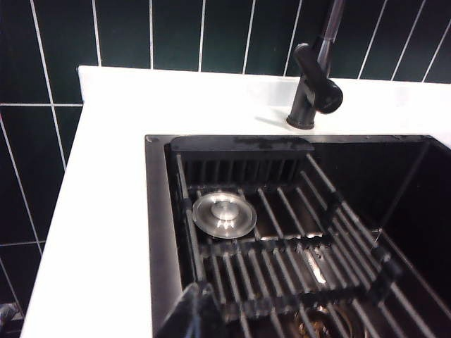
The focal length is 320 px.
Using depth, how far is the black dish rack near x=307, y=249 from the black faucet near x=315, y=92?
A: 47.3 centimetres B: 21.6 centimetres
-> B: 21.6 centimetres
